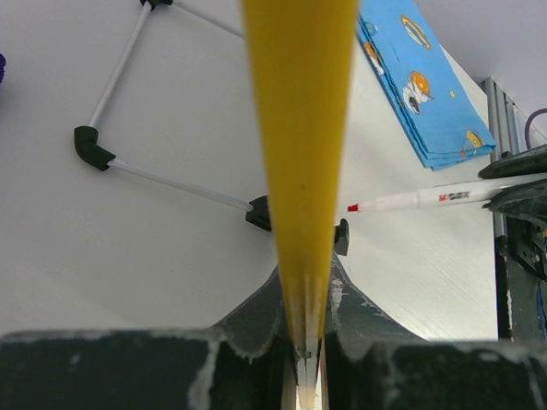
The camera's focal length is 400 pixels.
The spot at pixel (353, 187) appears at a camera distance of 33 cm.
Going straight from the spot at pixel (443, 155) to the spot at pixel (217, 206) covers 30 cm.
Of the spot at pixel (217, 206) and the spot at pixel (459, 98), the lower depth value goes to the spot at pixel (217, 206).
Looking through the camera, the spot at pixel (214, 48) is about 31 cm away.
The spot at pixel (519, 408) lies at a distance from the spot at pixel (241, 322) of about 6 cm.
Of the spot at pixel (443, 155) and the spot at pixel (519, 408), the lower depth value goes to the spot at pixel (519, 408).
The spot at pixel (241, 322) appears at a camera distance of 8 cm.
